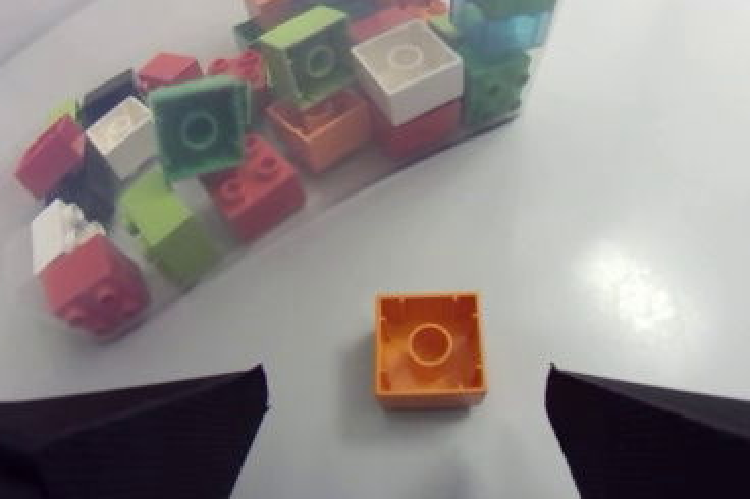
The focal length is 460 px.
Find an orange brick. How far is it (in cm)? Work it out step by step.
Location: (431, 369)
Opposite edges: (376, 351), (481, 351)
Apparent span = 481 - 376 = 105 px
Real span ≈ 3.2 cm
Depth = focal length · real span / apparent span = 460 · 3.2 / 105 = 14.0 cm
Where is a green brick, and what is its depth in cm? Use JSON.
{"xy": [304, 47], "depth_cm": 11.3}
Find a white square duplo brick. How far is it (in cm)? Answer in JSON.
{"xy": [408, 64], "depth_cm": 14.2}
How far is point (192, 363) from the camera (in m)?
0.155
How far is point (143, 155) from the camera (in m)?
0.109
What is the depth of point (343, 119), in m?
0.146
